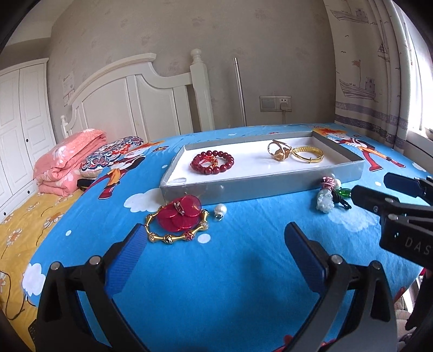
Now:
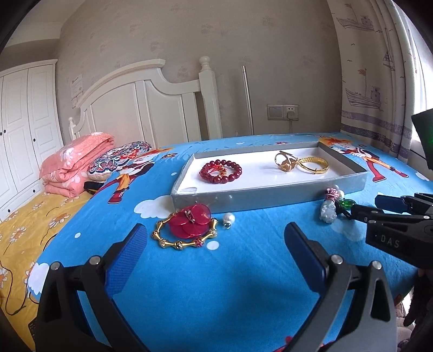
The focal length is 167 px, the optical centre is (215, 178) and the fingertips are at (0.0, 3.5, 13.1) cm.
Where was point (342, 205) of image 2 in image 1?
[339, 194]
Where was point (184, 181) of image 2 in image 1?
[174, 172]
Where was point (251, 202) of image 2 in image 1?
[243, 193]
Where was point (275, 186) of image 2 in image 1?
[267, 174]
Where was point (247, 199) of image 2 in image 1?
[239, 189]
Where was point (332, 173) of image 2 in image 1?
[327, 162]
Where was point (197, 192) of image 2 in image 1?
[186, 183]
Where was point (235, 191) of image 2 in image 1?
[226, 181]
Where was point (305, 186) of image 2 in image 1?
[299, 175]
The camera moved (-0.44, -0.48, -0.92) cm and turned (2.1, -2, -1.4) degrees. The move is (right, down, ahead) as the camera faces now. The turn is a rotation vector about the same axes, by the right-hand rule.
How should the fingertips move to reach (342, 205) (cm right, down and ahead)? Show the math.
Match in image 1: (339, 194)
Lens distortion: too large to triangulate
Depth by eye: about 16.1 cm
Right of the camera: about 15.6 cm
Down from the camera: about 3.3 cm
Offset = (right, down, depth) - fingertips = (15.6, 3.3, 16.1) - (0.0, 3.5, 13.1) = (15.6, -0.2, 3.0) cm
Between the fingers? no
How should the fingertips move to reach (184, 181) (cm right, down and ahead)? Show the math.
Match in image 1: (174, 172)
Lens distortion: small
Without the rotation = (174, 172) rotated by (-2.1, 2, 1.4) degrees = (180, 177)
Shift in x = 180 - 184 = -4 px, too small to triangulate
Depth by eye: about 26.1 cm
Right of the camera = (x - centre x) * depth / focal length = (184 - 215) * 26.1 / 167 = -4.8 cm
Down from the camera = (y - centre y) * depth / focal length = (181 - 178) * 26.1 / 167 = 0.5 cm
Offset = (right, down, depth) - fingertips = (-4.8, 0.5, 26.1) - (0.0, 3.5, 13.1) = (-4.8, -3.0, 13.0) cm
Between the fingers? no
